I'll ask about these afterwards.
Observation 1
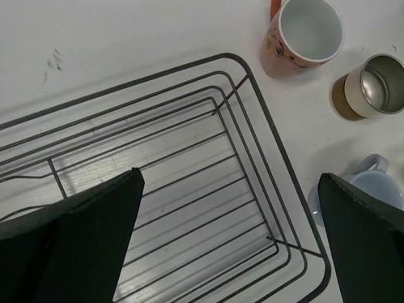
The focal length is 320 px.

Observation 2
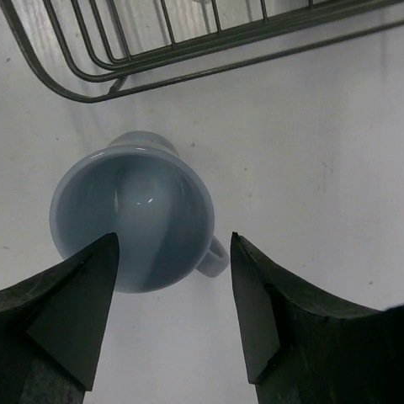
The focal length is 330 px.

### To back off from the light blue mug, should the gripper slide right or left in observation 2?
right

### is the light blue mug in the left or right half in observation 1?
right

